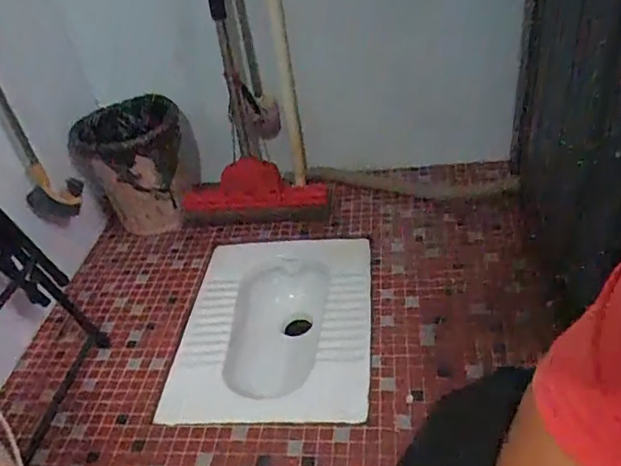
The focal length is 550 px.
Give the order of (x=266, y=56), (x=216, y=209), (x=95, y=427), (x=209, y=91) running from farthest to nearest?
(x=216, y=209) > (x=209, y=91) > (x=266, y=56) > (x=95, y=427)

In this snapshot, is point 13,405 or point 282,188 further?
point 282,188

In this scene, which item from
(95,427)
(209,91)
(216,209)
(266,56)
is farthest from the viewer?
(216,209)

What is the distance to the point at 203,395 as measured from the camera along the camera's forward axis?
0.980 meters

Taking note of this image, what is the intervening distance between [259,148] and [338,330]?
1.504ft

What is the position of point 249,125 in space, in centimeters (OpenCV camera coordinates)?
(-13.3, -23.3, 119.3)

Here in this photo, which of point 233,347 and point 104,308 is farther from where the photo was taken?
point 233,347

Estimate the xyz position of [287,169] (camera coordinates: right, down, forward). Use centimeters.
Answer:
(-5.5, -15.1, 130.5)

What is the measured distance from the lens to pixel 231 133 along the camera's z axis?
124.3 cm

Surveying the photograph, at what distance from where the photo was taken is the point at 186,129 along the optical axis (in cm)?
125.7

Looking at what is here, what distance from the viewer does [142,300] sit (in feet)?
3.772

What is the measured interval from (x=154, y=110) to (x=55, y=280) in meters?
0.392

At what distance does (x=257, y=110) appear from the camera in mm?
1161

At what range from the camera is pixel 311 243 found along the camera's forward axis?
1.257 meters

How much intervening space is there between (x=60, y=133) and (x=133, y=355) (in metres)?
0.487

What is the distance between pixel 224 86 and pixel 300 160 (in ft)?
0.799

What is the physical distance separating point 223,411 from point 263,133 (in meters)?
0.590

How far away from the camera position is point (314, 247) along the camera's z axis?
4.131 ft

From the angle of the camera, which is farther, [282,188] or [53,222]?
[282,188]

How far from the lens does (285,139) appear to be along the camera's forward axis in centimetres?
121.8

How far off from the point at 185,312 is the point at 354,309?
350 mm

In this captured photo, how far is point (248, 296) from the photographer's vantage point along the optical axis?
1.269m

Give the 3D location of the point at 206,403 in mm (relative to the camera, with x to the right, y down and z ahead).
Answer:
(-182, 298, 963)
